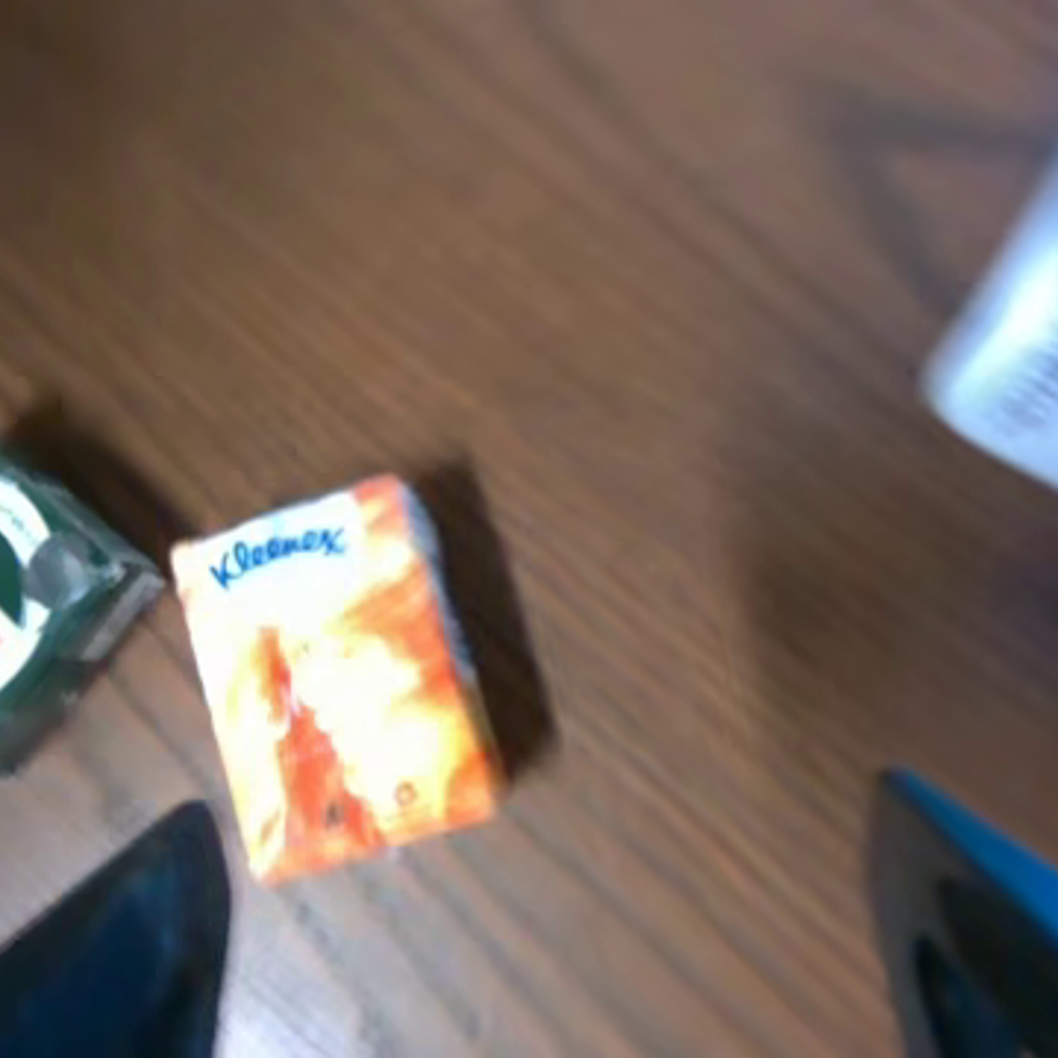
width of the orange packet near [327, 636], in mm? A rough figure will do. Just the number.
52
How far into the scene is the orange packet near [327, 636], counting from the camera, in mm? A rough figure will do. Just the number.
194
